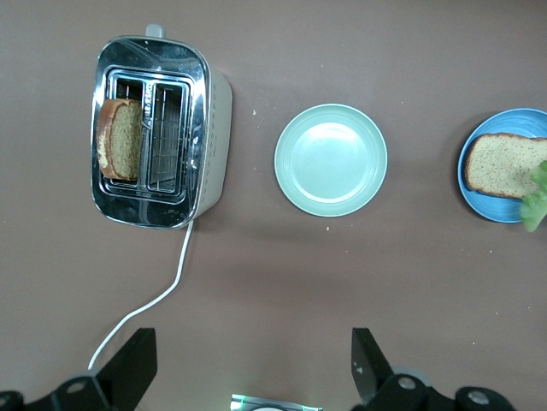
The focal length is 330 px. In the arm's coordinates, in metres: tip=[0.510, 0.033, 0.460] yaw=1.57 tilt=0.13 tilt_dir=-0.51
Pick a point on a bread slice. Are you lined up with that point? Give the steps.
Bread slice: at (120, 116)
Spot straight below the gripper: (286, 193)
Gap right in the picture ~ -0.198 m
Gap up in the picture ~ 0.129 m
Picture right, in the arm's axes = (cos(yaw), sin(yaw)) = (cos(1.57), sin(1.57)) = (0.001, 1.000)
Picture up, in the arm's axes = (-sin(yaw), cos(yaw)) = (-1.000, 0.001)
Move = gap right * picture right + gap up * picture up = -0.198 * (0.001, 1.000) + 0.129 * (-1.000, 0.001) = (-0.129, -0.198) m
New position = tip + move = (0.510, 0.033) + (-0.129, -0.198) = (0.381, -0.165) m
Length of the move = sqrt((-0.129)**2 + (-0.198)**2) = 0.236 m
Lined up (within 0.02 m)? 0.236 >= 0.02, so no
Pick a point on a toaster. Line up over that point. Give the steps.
Toaster: at (183, 93)
Spot straight below the gripper: (286, 193)
Gap right in the picture ~ -0.123 m
Gap up in the picture ~ 0.155 m
Picture right, in the arm's axes = (cos(yaw), sin(yaw)) = (cos(1.57), sin(1.57)) = (0.001, 1.000)
Picture up, in the arm's axes = (-sin(yaw), cos(yaw)) = (-1.000, 0.001)
Move = gap right * picture right + gap up * picture up = -0.123 * (0.001, 1.000) + 0.155 * (-1.000, 0.001) = (-0.155, -0.123) m
New position = tip + move = (0.510, 0.033) + (-0.155, -0.123) = (0.355, -0.090) m
Length of the move = sqrt((-0.155)**2 + (-0.123)**2) = 0.198 m
Already lined up (within 0.02 m)? 0.198 >= 0.02, so no
